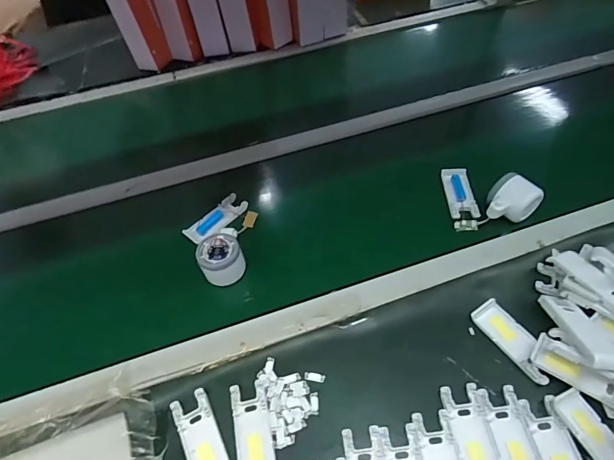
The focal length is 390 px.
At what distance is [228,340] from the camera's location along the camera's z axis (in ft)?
1.642

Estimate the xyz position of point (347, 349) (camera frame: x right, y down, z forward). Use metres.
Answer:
(0.049, 0.148, 0.484)

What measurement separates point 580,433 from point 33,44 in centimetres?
143.3

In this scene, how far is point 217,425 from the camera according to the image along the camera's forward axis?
44.0 cm

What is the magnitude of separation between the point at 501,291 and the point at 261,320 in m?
0.313

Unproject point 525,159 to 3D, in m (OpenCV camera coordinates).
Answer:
(0.482, -0.156, 0.861)

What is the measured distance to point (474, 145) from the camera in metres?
0.845

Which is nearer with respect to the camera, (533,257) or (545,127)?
(533,257)

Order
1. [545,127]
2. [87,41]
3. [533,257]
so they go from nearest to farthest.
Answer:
[533,257], [545,127], [87,41]

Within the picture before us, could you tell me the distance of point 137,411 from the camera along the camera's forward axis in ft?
1.492

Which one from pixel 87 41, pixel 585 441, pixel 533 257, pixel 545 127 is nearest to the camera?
pixel 585 441

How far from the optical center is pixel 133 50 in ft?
2.985

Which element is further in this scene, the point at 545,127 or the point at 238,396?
the point at 545,127

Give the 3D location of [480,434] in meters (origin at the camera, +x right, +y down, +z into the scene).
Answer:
(0.184, 0.216, 0.414)

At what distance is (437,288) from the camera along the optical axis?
51.8cm

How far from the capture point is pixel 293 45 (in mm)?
968

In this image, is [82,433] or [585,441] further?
[82,433]

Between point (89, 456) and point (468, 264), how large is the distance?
511 mm

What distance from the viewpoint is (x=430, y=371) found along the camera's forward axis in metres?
0.457

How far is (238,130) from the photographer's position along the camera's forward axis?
801 millimetres

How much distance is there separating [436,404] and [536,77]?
26.44 inches

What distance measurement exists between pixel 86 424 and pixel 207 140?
0.542 metres

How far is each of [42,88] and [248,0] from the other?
0.525 metres
